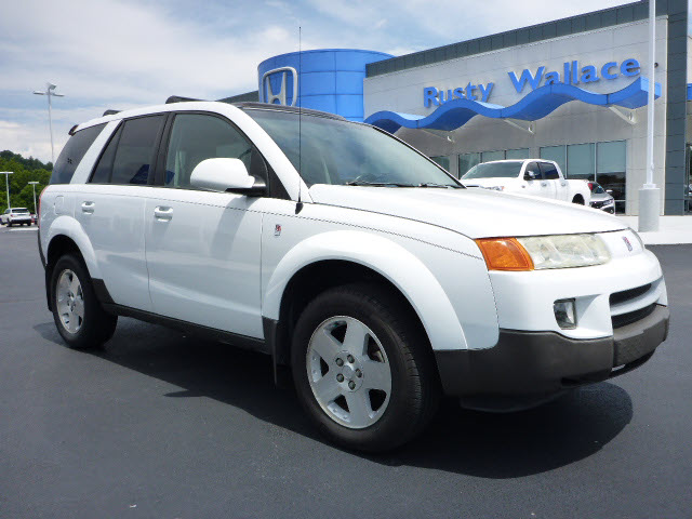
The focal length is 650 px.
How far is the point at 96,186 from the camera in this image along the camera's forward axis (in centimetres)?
475

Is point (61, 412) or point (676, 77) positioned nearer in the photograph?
point (61, 412)

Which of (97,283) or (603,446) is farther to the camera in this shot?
(97,283)

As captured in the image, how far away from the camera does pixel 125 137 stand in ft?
15.4

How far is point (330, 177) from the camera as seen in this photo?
3541mm

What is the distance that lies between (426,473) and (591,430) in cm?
102

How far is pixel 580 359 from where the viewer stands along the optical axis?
2.64m

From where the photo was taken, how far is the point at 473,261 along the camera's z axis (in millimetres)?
2676

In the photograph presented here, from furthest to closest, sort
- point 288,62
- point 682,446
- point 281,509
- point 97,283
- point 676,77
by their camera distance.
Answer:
point 288,62
point 676,77
point 97,283
point 682,446
point 281,509

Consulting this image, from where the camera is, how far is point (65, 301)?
516 cm

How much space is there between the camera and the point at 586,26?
2553 cm

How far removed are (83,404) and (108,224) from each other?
1310 mm

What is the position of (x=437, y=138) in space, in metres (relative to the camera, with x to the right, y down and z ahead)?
(4.46, -5.88, 31.53)

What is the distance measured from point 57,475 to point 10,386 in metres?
1.66

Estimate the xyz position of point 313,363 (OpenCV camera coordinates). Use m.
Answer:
(-0.16, 0.52, 3.21)

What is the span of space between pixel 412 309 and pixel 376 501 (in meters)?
0.82

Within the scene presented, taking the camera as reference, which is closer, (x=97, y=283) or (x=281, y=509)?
(x=281, y=509)

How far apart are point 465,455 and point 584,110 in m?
25.6

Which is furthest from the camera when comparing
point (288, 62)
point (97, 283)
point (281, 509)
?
point (288, 62)

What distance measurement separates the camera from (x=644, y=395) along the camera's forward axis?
3.91 m

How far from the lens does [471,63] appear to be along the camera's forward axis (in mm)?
29172

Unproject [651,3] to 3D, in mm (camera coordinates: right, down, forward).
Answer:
(7580, -6346, 16047)

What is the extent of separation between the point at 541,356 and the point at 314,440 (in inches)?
49.9
